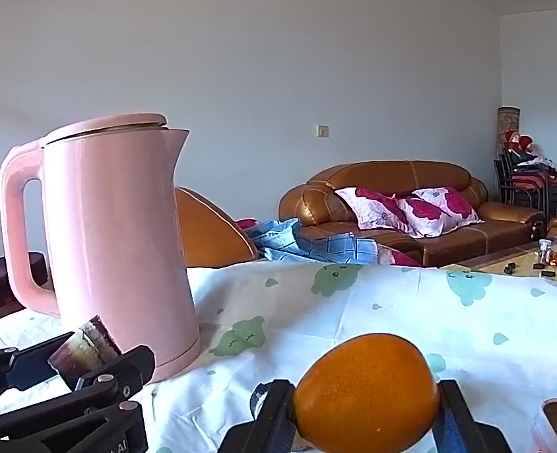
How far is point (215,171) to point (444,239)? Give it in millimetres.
Around 1554 mm, point to point.
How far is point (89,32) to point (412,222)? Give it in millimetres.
Around 2435 mm, point to point.
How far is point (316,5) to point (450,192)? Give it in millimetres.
Around 1846 mm, point to point.
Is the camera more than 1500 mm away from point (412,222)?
yes
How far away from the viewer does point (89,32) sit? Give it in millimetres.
Looks like 2123 mm.
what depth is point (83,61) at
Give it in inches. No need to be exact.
Point (83,61) sits about 84 in away.
